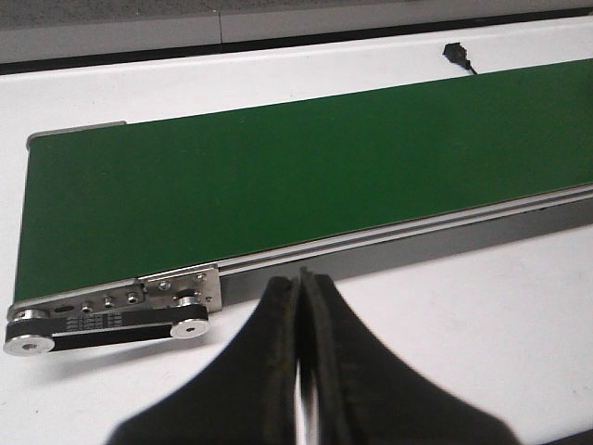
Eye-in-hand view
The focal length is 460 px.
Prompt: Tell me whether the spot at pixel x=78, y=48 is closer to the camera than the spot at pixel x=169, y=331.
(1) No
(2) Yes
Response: 1

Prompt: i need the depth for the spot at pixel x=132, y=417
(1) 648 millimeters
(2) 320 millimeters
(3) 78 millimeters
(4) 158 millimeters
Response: 2

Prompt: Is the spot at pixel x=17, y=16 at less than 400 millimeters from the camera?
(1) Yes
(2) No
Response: 2

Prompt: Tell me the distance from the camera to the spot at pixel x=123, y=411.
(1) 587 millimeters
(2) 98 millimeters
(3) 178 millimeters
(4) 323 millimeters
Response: 4

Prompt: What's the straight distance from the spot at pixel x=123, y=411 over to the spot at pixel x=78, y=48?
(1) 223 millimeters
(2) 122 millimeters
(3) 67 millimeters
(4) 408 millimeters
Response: 4

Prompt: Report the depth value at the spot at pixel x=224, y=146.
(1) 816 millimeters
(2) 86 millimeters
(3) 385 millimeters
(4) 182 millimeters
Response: 3

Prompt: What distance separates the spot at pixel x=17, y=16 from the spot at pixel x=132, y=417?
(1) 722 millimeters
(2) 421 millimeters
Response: 2

